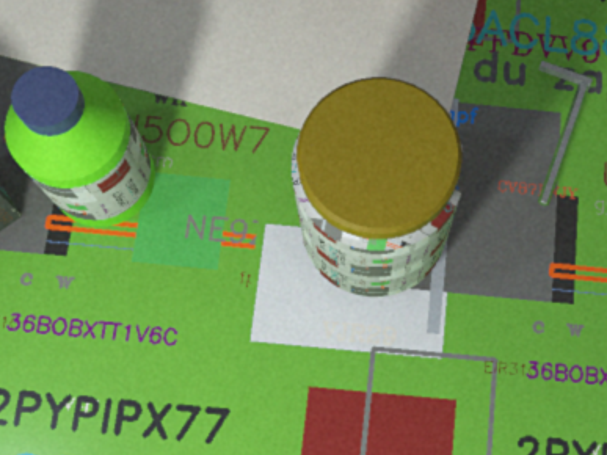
- which one is more distant the spot at (419, 269) or the spot at (389, 176)
- The spot at (419, 269) is deeper.
- Say the depth of the jar @ (377, 184). Round it.
- Somewhere near 0.50 m.
- Q: distance between the bottle @ (79, 145) and the jar @ (377, 184)? Round it.
- I'd say 0.15 m.
- If I'm looking through this camera, how far away is the spot at (439, 182)? Round it.
- Around 0.50 m.
